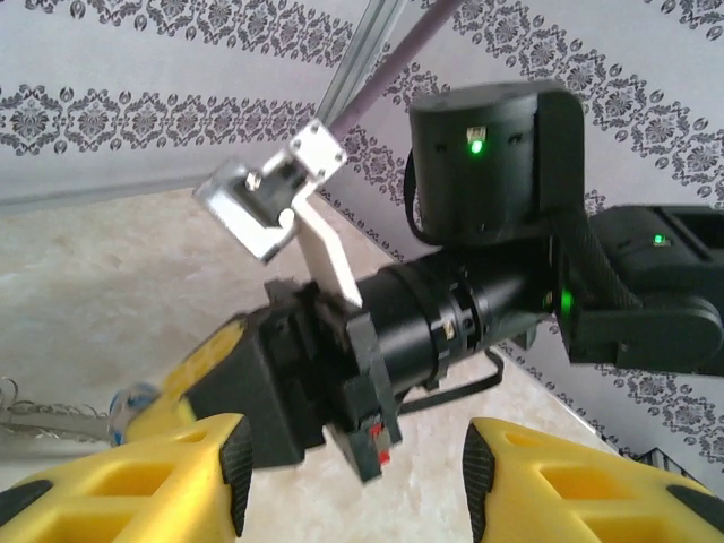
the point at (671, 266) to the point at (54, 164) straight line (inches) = 20
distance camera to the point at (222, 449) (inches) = 3
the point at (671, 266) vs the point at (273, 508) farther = point at (273, 508)
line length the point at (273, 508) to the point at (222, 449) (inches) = 11
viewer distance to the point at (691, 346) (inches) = 7
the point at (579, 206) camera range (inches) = 7
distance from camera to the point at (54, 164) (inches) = 18
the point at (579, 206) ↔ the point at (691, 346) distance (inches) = 3
